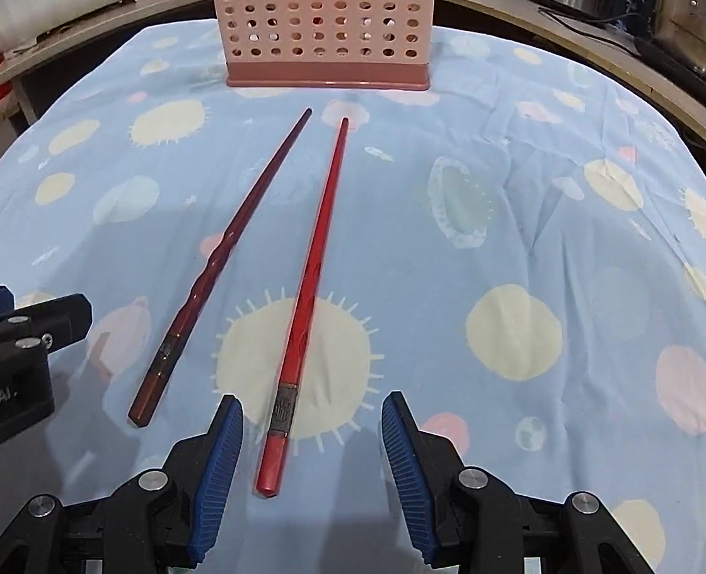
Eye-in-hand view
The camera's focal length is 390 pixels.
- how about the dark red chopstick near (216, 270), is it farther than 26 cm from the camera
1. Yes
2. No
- 2
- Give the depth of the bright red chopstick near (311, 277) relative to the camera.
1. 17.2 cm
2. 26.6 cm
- 1
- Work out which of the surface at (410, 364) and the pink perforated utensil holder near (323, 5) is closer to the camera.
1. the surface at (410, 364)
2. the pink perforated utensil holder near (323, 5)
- 1
